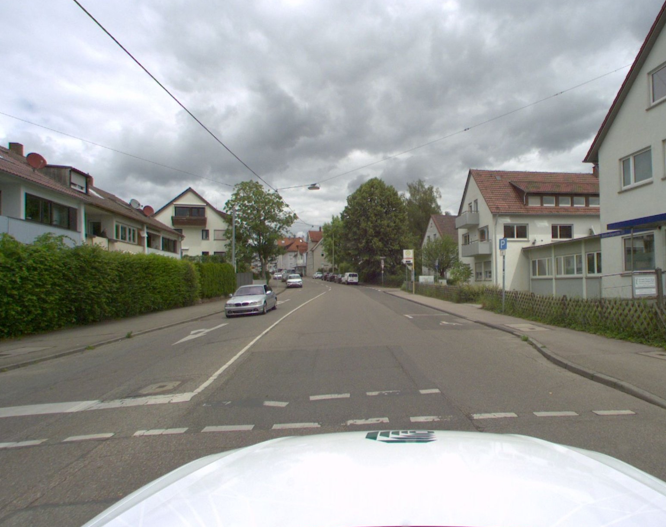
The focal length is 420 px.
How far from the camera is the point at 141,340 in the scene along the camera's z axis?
526 inches

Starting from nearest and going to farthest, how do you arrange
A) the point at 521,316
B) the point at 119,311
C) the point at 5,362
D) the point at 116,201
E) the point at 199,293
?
the point at 5,362, the point at 521,316, the point at 119,311, the point at 199,293, the point at 116,201

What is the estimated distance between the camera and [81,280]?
16.0m

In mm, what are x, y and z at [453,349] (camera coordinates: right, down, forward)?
(2541, 1760, 8420)

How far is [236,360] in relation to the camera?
27.4ft

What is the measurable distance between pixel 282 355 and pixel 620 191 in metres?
15.3

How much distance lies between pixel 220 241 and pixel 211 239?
3.63 feet

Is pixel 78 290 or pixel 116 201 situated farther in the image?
pixel 116 201

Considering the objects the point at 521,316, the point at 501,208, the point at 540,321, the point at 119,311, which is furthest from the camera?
the point at 501,208

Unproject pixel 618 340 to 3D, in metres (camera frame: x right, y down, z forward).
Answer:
(6.22, 1.64, 8.29)

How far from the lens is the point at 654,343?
7.51m

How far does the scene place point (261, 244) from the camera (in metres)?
51.8

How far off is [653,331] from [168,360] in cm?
997

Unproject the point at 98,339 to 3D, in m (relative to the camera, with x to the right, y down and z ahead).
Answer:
(-6.66, 2.20, 13.35)

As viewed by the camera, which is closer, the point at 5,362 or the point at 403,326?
the point at 5,362

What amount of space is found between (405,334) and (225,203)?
148 ft

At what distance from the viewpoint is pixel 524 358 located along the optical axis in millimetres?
7292

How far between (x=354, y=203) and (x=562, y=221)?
3523 cm

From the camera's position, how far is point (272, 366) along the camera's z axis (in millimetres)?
7473

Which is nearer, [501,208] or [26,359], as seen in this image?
[26,359]

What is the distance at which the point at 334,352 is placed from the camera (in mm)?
8487

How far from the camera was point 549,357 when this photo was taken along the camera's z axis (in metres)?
7.20

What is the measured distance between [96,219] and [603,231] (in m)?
30.9
